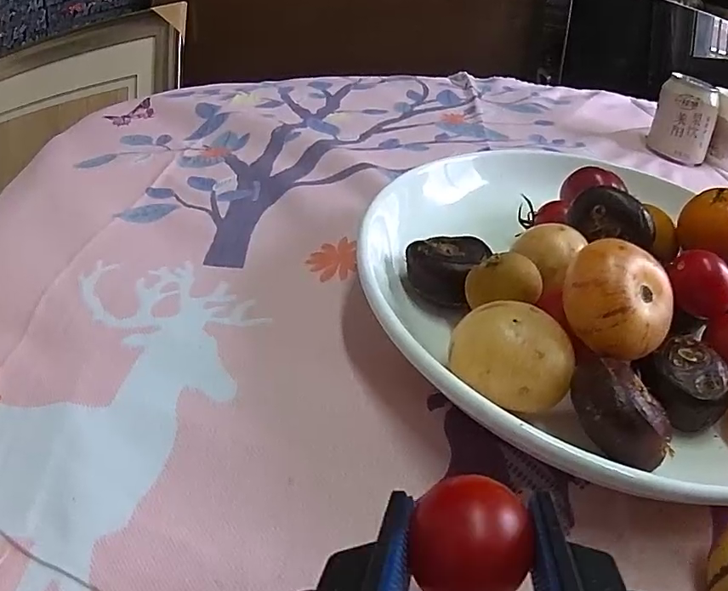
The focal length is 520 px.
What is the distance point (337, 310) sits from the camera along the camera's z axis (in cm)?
23.3

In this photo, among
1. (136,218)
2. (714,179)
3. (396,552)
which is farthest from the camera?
(714,179)

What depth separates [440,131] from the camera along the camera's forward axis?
458 millimetres

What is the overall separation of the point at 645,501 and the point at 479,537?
0.090 m

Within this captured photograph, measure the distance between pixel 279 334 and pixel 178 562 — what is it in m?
0.106

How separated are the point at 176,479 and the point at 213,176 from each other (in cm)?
26.1

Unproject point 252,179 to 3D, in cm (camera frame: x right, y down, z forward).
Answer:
(-8.0, -8.3, 35.9)

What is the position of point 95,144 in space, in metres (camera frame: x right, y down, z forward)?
(-0.264, -0.153, 0.447)

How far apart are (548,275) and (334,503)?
124 millimetres

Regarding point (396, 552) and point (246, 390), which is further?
point (246, 390)

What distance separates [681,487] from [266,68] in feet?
3.876

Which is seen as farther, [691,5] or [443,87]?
[691,5]

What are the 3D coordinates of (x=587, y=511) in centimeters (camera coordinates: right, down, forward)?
(7.1, 6.9, 14.7)

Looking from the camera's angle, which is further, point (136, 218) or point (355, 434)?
point (136, 218)

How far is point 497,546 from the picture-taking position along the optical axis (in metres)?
0.094

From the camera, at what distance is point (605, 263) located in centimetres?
15.7

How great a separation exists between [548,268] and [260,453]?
13.3 cm

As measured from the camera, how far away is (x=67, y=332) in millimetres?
214

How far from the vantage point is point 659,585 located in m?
0.123

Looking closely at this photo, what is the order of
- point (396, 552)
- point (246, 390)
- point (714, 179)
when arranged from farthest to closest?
point (714, 179), point (246, 390), point (396, 552)

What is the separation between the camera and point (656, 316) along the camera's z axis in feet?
0.507

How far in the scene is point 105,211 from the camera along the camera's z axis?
1.055ft

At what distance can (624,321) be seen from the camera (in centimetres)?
15.1
